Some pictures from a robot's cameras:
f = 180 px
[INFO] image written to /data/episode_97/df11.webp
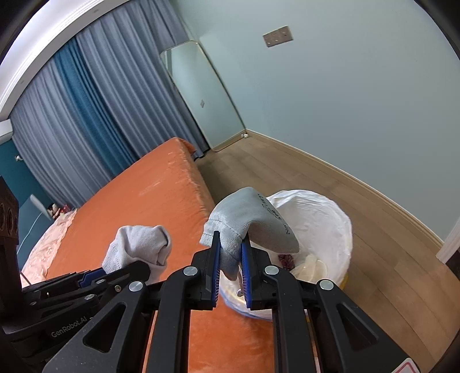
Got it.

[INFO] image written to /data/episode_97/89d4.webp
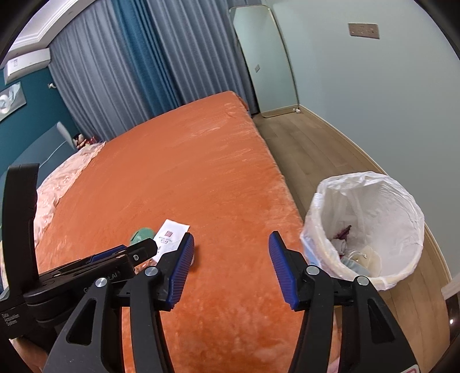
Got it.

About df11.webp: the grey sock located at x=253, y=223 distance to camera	0.119 m
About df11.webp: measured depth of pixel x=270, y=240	0.135 m
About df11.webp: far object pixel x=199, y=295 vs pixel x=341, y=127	pixel x=341, y=127
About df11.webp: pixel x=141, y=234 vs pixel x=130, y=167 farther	pixel x=130, y=167
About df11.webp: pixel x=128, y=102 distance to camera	1.566 m
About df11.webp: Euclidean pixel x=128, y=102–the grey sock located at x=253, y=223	2.128 m
